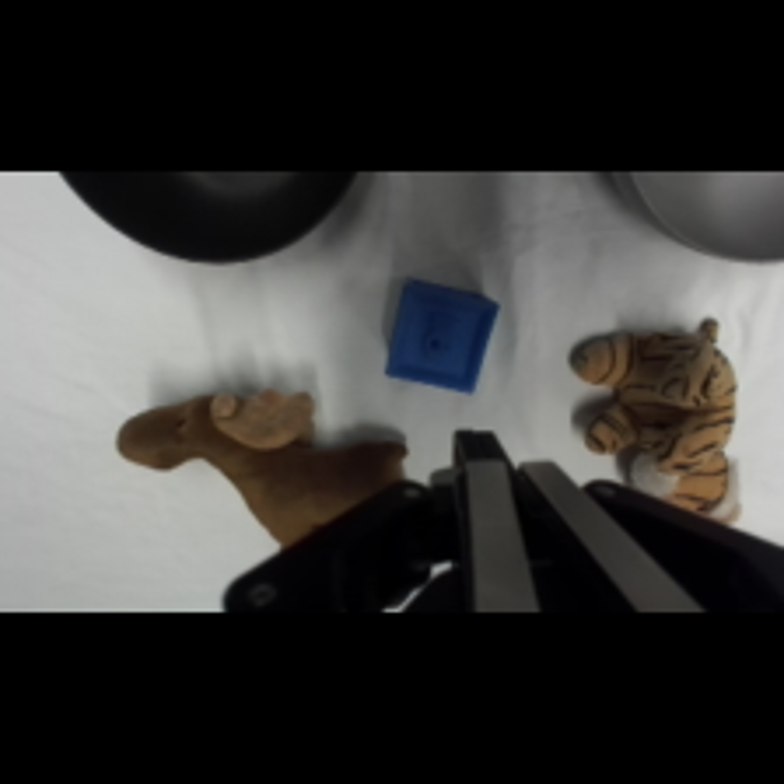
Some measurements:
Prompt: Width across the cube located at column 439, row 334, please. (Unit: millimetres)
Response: 56 millimetres

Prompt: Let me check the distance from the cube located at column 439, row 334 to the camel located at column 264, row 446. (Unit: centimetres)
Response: 12.8 centimetres

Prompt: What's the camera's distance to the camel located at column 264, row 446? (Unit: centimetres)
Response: 26.3 centimetres

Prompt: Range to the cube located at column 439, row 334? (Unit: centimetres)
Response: 25.1 centimetres

